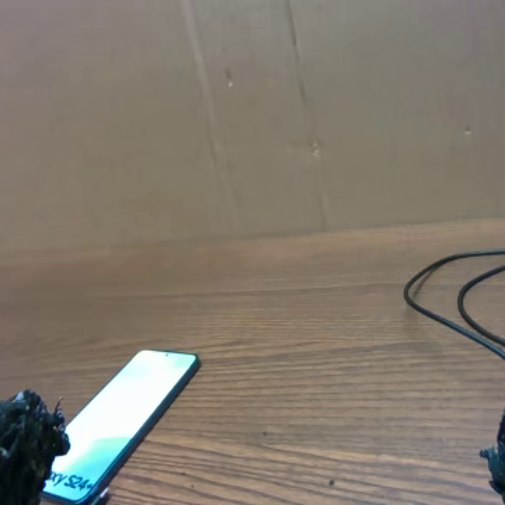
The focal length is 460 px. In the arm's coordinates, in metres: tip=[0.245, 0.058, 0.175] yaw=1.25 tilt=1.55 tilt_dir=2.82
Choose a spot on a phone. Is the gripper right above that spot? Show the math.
Phone: at (108, 428)
Spot straight below the gripper: below the image
Gap right in the image ≈ -0.179 m
Gap up in the image ≈ 0.197 m
Image right, in the arm's axes = (cos(yaw), sin(yaw)) = (cos(1.25), sin(1.25)) = (0.315, 0.949)
Image up, in the arm's axes = (-sin(yaw), cos(yaw)) = (-0.949, 0.315)
Move = gap right × image right + gap up × image up = -0.179 × (0.315, 0.949) + 0.197 × (-0.949, 0.315) = (-0.243, -0.108) m
Target = tip + move = (0.245, 0.058) + (-0.243, -0.108) = (0.002, -0.050) m
Length of the move = √((-0.243)² + (-0.108)²) = 0.266 m
Lined up (within 0.02 m)? 0.266 ≥ 0.02, so no
